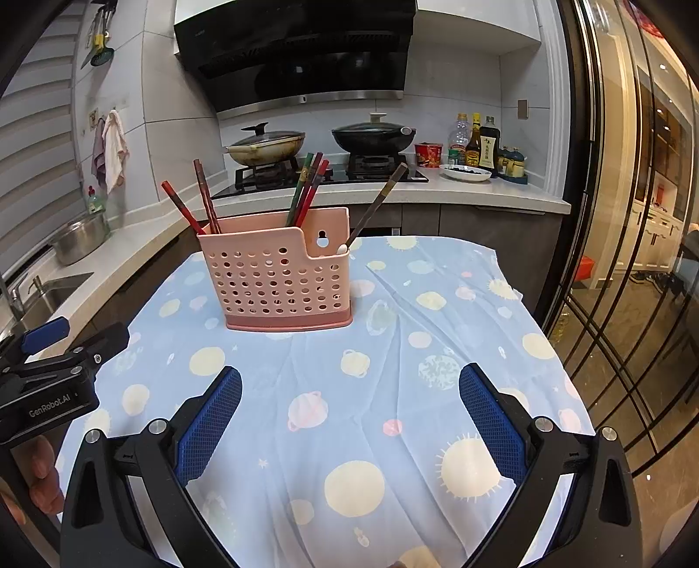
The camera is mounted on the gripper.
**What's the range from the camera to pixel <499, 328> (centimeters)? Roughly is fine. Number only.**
34

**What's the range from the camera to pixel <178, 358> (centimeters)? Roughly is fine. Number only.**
31

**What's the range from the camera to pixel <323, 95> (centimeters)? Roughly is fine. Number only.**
97

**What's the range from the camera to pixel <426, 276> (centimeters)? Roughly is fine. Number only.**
45

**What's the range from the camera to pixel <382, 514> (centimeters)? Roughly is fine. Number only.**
17

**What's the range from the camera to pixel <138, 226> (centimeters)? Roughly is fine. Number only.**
71

